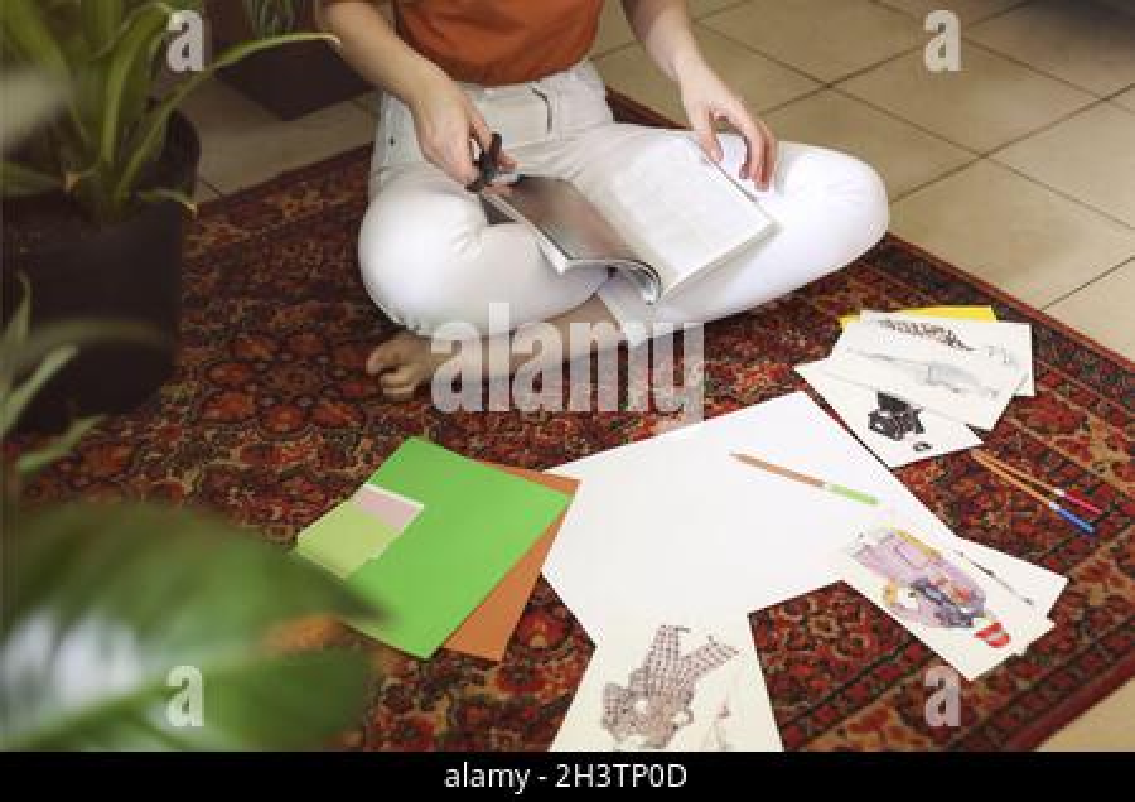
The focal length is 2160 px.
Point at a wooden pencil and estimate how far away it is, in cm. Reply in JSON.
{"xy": [1032, 493], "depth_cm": 243.3}
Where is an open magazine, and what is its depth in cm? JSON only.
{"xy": [641, 218], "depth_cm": 257.1}
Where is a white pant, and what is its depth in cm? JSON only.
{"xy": [581, 145], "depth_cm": 266.4}
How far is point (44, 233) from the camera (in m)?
2.346
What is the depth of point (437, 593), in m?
2.295
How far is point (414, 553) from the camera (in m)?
2.337
